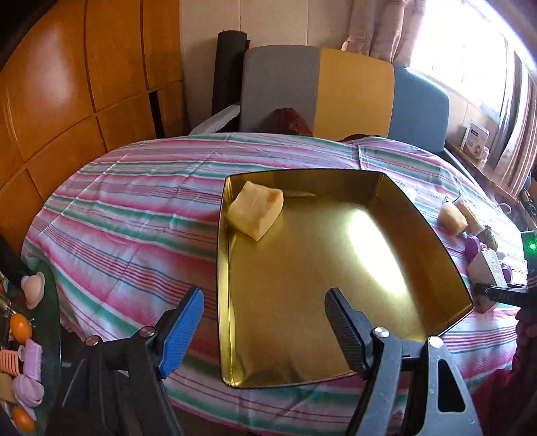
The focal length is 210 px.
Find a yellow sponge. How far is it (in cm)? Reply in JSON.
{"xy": [256, 208], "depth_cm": 25.7}
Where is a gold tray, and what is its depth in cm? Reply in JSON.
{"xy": [347, 229], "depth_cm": 28.5}
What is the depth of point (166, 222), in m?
0.30
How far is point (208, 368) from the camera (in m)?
0.16
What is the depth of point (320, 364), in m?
0.17
